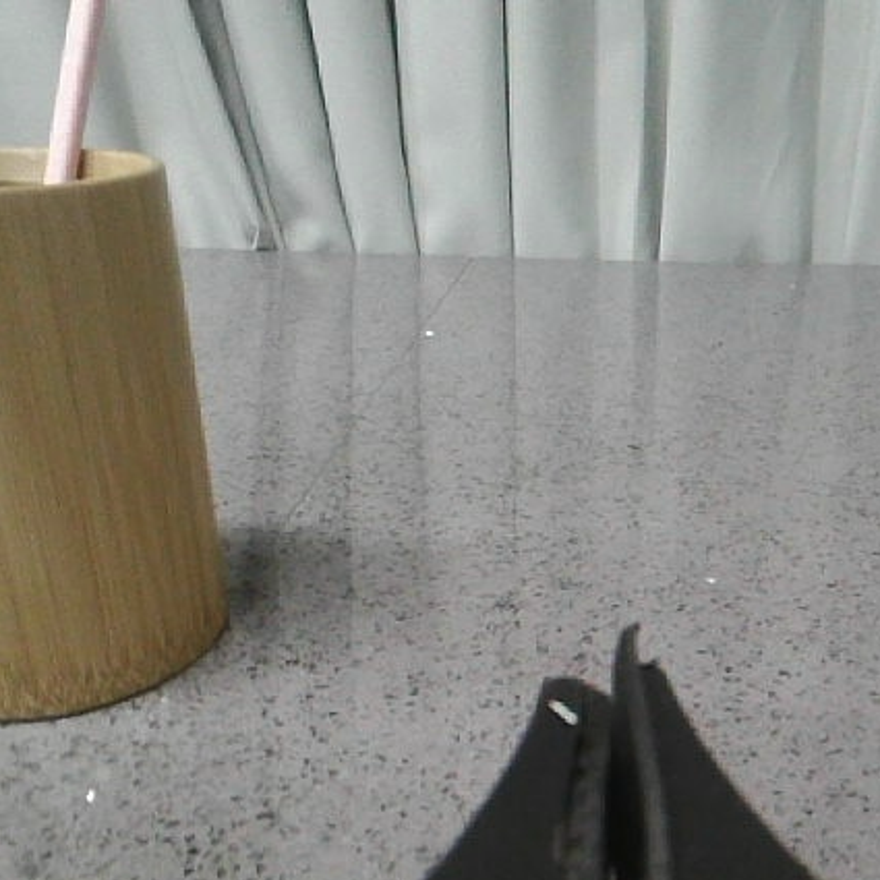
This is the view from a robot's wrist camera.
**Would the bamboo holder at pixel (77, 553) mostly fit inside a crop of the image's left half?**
Yes.

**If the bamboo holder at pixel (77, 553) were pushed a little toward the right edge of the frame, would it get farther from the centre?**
No.

